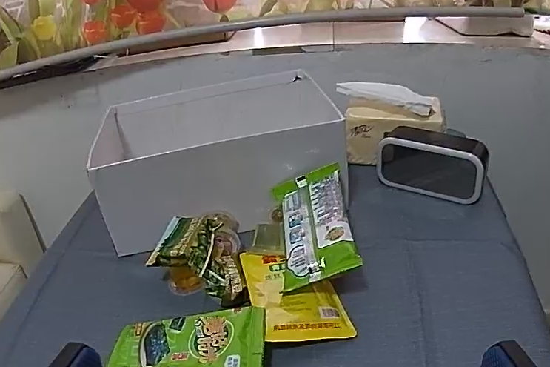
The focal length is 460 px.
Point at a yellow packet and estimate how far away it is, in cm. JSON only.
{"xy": [310, 313], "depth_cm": 40.0}
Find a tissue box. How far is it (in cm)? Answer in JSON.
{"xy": [368, 118], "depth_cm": 59.3}
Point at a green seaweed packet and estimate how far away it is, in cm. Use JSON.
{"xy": [318, 239], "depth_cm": 42.5}
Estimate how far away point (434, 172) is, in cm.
53.7
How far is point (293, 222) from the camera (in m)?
0.459
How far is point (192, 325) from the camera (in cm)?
38.7
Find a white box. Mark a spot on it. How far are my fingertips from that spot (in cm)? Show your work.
Where the fingertips would meet: at (292, 340), depth ~ 12.9 cm
White box: at (203, 149), depth ~ 46.5 cm
Forward = object depth - fingertip depth = 46.5 - 12.9 = 33.6 cm
Right of the fingertips ~ -8.9 cm
Down from the fingertips ~ -10.5 cm
Total distance = sqrt(forward**2 + right**2 + down**2) = sqrt(33.6**2 + (-8.9)**2 + (-10.5)**2) = 36.3 cm
